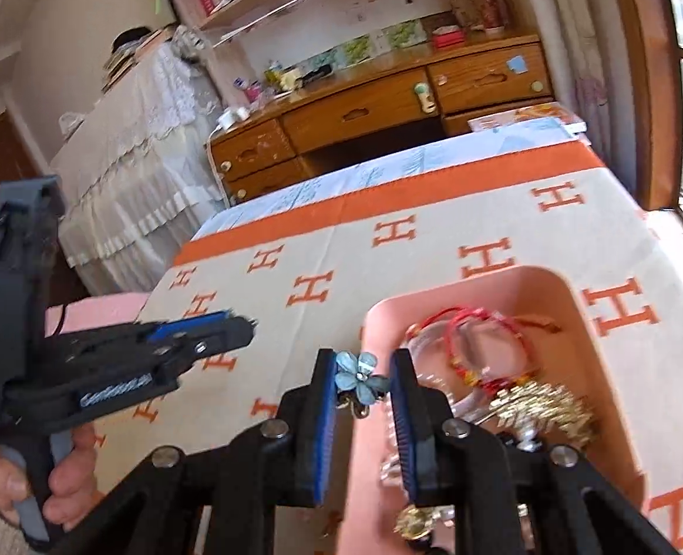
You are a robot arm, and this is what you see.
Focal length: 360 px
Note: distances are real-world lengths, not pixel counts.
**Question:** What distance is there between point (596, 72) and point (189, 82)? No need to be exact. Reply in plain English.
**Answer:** ~1438 mm

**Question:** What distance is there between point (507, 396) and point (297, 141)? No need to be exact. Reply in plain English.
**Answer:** ~1110 mm

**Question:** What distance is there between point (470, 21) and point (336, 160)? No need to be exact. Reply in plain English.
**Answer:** ~728 mm

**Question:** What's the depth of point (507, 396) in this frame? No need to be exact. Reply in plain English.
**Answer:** It's 167 mm away.

